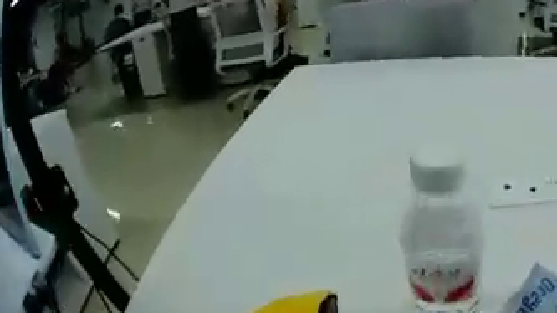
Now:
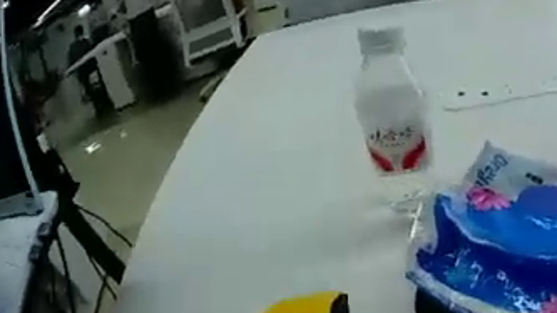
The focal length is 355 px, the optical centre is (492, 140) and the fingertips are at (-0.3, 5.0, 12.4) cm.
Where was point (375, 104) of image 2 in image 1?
[423, 242]
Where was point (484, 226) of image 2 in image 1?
out of view
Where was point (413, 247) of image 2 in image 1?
out of view
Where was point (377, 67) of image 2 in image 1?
[428, 203]
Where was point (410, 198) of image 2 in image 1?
out of view
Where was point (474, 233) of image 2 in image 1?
out of view
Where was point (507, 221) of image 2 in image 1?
out of view
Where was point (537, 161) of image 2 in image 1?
out of view
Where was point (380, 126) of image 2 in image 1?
[426, 264]
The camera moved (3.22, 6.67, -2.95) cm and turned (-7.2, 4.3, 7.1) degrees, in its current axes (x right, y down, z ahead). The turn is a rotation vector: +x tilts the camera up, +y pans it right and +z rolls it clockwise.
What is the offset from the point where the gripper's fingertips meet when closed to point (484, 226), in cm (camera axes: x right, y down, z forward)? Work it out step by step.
Match in image 1: out of view, so can't triangulate
Estimated depth ≈ 24.9 cm
Right of the camera ≈ -0.6 cm
Down from the camera ≈ 6.2 cm
Offset = (right, down, depth) - fingertips = (-0.6, 6.2, 24.9) - (-0.3, 5.0, 12.4) = (-0.3, 1.2, 12.5) cm
Between the fingers? no
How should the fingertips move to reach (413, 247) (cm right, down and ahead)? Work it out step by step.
Match in image 1: out of view, so can't triangulate
Estimated depth ≈ 23.0 cm
Right of the camera ≈ -5.4 cm
Down from the camera ≈ 7.4 cm
Offset = (right, down, depth) - fingertips = (-5.4, 7.4, 23.0) - (-0.3, 5.0, 12.4) = (-5.1, 2.4, 10.6) cm
Between the fingers? no
